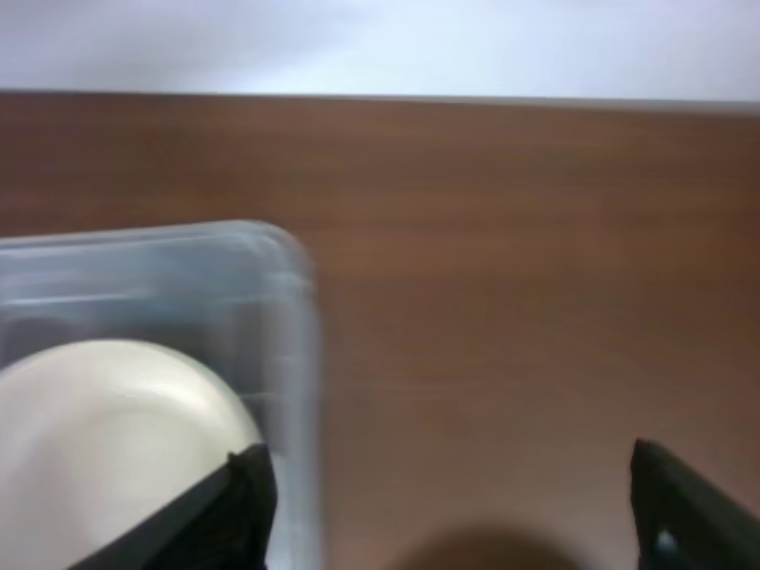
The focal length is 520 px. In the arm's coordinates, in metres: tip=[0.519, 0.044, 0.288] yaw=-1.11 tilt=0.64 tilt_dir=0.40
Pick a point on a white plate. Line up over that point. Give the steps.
White plate: pixel (105, 421)
Going straight down, the gripper lands at: (423, 410)
Gap right in the picture ≈ -0.215 m
Gap up in the picture ≈ -0.008 m
Picture right, in the arm's axes = (cos(yaw), sin(yaw)) = (cos(-1.11), sin(-1.11)) = (0.445, -0.896)
Picture up, in the arm's axes = (-sin(yaw), cos(yaw)) = (0.896, 0.445)
Move = gap right * picture right + gap up * picture up = -0.215 * (0.445, -0.896) + (-0.008) * (0.896, 0.445) = (-0.103, 0.189) m
New position = tip + move = (0.519, 0.044) + (-0.103, 0.189) = (0.416, 0.233) m
Length of the move = sqrt((-0.103)^2 + 0.189^2) = 0.215 m
Lined up to begin with (within 0.02 m)? 0.215 >= 0.02, so no
